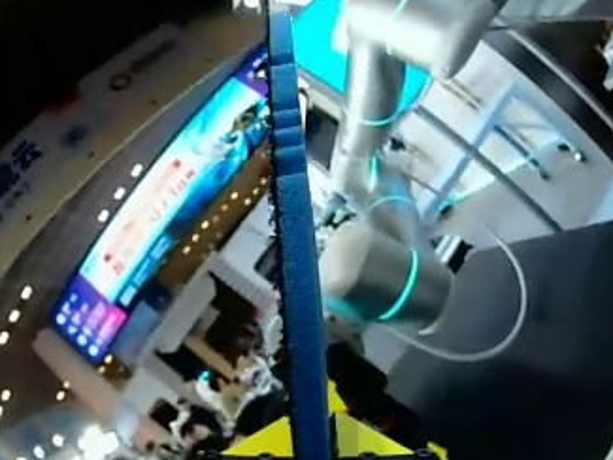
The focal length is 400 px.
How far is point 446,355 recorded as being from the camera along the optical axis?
0.809 metres

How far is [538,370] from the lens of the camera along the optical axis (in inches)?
19.31

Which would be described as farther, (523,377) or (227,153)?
(227,153)

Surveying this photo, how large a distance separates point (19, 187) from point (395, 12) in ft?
19.072

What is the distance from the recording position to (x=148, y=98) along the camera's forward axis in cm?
501.0

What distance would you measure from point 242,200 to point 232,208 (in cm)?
19.8

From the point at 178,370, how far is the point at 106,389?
140.8 cm

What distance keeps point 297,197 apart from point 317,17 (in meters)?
1.785

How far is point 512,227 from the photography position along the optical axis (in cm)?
278.3

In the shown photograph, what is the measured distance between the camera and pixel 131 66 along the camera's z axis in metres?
5.028

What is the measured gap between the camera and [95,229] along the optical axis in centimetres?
601.1

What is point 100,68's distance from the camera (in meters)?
4.979

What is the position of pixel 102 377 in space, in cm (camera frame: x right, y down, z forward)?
(-347.3, 242.1, 577.8)

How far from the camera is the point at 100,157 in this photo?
15.679ft

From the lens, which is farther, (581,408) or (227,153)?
(227,153)

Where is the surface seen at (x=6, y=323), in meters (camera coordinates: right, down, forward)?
(-5.077, 1.441, 5.193)

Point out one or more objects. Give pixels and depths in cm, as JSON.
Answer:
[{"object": "insole", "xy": [297, 270], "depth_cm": 8.1}]

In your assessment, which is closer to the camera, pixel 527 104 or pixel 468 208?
pixel 527 104
